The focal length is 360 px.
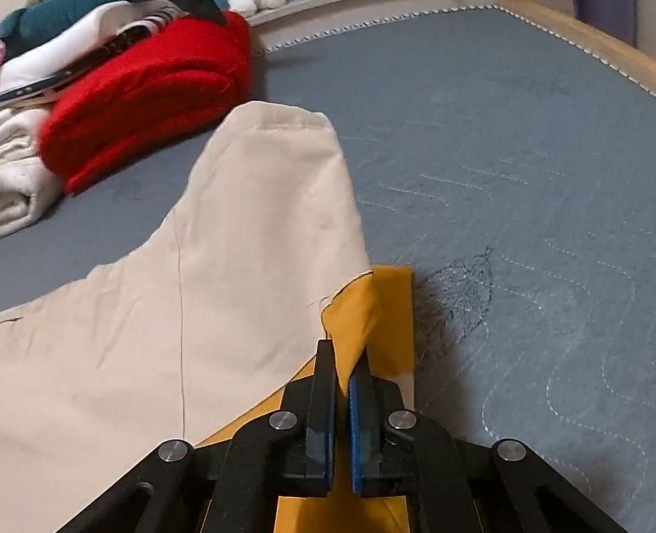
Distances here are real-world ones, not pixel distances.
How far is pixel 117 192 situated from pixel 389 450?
0.80 m

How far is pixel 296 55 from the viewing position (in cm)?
93.7

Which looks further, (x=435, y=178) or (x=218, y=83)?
(x=218, y=83)

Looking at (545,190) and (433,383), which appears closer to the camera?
(433,383)

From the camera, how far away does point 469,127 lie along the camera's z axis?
466 mm

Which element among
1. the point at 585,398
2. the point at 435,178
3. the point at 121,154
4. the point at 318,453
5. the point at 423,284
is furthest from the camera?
the point at 121,154

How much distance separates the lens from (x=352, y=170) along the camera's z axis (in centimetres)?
46.6

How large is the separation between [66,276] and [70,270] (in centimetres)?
1.6

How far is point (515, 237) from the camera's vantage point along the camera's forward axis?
1.059ft

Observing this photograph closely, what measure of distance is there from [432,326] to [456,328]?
0.02 m

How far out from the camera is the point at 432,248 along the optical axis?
34.5 cm

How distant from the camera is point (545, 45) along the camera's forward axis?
625 mm

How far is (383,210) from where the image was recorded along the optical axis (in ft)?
1.31

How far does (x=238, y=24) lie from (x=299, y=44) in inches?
11.09

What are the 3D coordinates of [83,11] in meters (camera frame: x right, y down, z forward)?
(-0.657, -0.662, 0.583)

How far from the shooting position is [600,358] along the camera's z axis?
22.0cm

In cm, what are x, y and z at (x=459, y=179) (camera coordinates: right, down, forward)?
(15.8, -10.4, 39.8)

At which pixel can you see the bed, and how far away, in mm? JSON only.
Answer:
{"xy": [597, 222], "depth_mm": 301}
